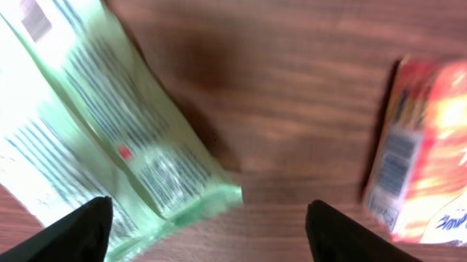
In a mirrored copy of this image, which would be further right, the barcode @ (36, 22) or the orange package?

the barcode

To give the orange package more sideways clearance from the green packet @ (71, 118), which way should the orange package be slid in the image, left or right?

right

